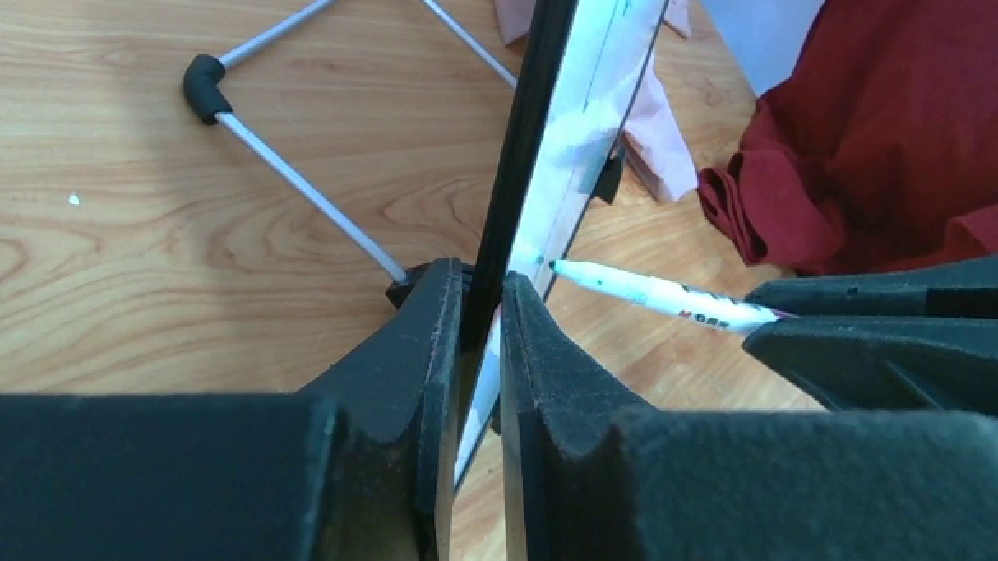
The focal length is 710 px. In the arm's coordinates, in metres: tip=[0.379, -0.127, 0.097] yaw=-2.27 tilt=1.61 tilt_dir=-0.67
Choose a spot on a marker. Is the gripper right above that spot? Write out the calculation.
Marker: pixel (663, 295)
Going straight down, the gripper lands at: (480, 283)
Gap right in the image ≈ 0.076 m
Gap up in the image ≈ 0.037 m
Image right, in the arm's axes = (cos(yaw), sin(yaw)) = (cos(-2.27), sin(-2.27)) = (-0.644, -0.765)
Image up, in the arm's axes = (-sin(yaw), cos(yaw)) = (0.765, -0.644)
Move = gap right × image right + gap up × image up = 0.076 × (-0.644, -0.765) + 0.037 × (0.765, -0.644) = (-0.021, -0.082) m
Goal = tip + move = (0.379, -0.127) + (-0.021, -0.082) = (0.358, -0.209) m
Distance to move = √((-0.021)² + (-0.082)²) = 0.085 m
Lined up (within 0.02 m)? 0.085 ≥ 0.02, so no
